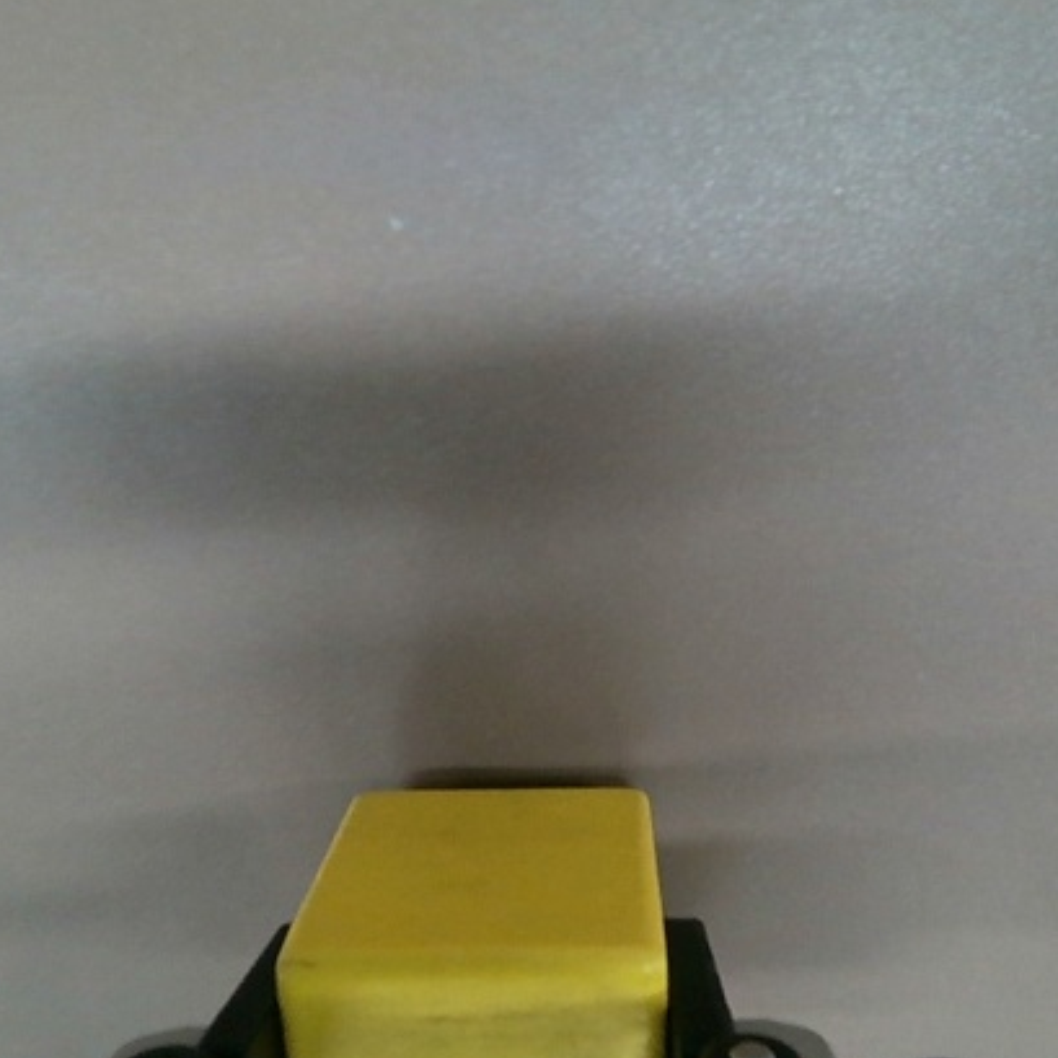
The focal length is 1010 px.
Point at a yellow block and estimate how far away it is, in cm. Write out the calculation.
Location: (472, 976)
Endpoints: (280, 1003), (666, 1003)
Apparent span = 666 - 280 = 386 px
True span: about 4.8 cm
Distance from the camera = focal length * true span / apparent span = 1010 * 4.8 / 386 = 12.6 cm
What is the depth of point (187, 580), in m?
0.171
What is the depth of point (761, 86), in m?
0.142
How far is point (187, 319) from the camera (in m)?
0.158
